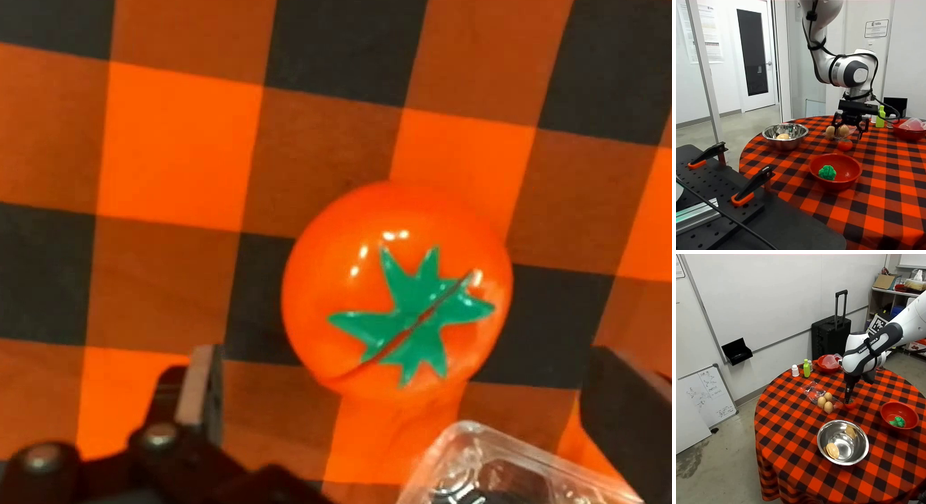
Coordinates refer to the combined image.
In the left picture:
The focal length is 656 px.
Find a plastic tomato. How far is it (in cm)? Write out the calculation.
Pixel: (329, 276)
Endpoints: (285, 275), (506, 311)
Span in the image = sqrt((506 - 285)^2 + (311 - 275)^2) = 224 px
Real span: about 5.6 cm
Depth = focal length * real span / span in the image = 656 * 5.6 / 224 = 16.4 cm
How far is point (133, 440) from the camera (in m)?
0.115
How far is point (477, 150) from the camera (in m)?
0.192
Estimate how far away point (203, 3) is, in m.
0.171
